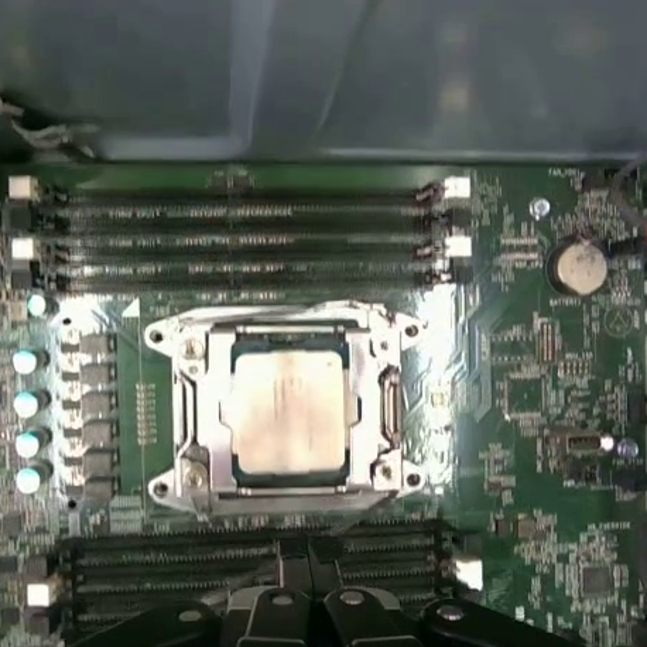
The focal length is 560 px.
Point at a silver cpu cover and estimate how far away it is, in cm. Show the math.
Location: (286, 392)
Edge pixels: (174, 411), (401, 404)
Span in the image = sqrt((401 - 174)^2 + (411 - 404)^2) = 227 px
Real span ≈ 8.2 cm
Depth = focal length * real span / span in the image = 560 * 8.2 / 227 = 20.2 cm
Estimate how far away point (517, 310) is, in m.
0.215
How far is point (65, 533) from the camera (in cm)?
20.1
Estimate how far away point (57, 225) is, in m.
0.192
